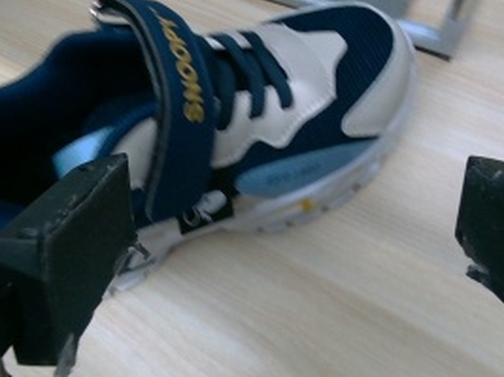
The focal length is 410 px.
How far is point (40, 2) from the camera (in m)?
0.290
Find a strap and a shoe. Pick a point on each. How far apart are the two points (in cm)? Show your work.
Strap: pixel (176, 183), depth ≈ 13.5 cm
Shoe: pixel (252, 117), depth ≈ 15.7 cm
Offset across the image ≈ 3.4 cm
Depth offset = 15.7 − 13.5 = 2.2 cm
Straight-line distance = √(offset across the image² + depth offset²) = √(3.4² + 2.2²) = 4.0 cm
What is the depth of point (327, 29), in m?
0.187
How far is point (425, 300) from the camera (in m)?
0.181
